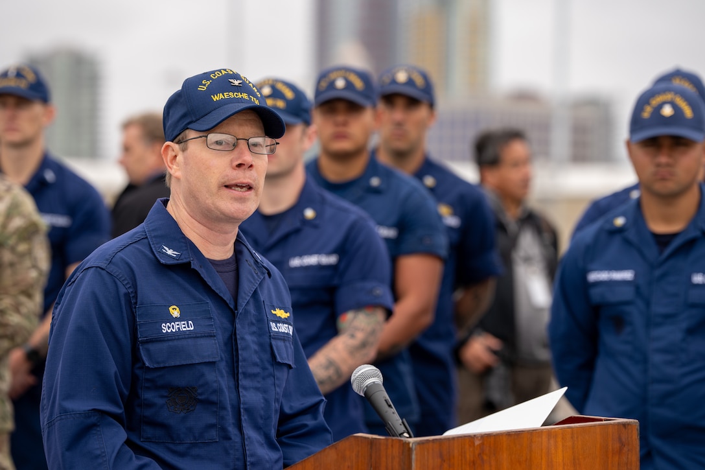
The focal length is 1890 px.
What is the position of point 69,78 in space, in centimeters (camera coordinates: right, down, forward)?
(-829, -459, 5531)

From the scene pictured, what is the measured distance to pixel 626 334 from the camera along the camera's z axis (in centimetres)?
834

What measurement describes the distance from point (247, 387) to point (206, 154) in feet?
2.13

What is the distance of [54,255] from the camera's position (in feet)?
38.1

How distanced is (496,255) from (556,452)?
25.8ft

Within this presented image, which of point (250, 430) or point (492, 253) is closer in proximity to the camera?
point (250, 430)

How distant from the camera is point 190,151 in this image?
5234 millimetres

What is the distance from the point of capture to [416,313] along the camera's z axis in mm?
10109

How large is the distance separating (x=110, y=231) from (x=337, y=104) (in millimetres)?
2261

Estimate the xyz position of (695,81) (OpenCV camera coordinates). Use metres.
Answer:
(2.10, -0.94, 11.57)

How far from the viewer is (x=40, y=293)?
9508mm

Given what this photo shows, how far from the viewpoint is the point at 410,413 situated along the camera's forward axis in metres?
9.83

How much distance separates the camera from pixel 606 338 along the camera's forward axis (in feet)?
28.2

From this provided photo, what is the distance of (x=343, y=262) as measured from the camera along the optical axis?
8727mm

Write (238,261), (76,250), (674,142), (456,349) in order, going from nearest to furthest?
(238,261) < (674,142) < (76,250) < (456,349)

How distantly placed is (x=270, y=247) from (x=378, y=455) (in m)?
4.29

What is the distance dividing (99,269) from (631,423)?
4.79 feet

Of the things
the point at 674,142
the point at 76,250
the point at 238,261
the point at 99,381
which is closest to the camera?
the point at 99,381

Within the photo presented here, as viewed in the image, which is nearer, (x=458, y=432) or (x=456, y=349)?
(x=458, y=432)

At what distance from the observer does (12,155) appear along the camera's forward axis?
1181 cm

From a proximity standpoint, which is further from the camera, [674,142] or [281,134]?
[674,142]

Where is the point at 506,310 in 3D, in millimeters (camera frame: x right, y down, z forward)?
(1157, 565, 14227)

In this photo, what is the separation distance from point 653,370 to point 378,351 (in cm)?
198
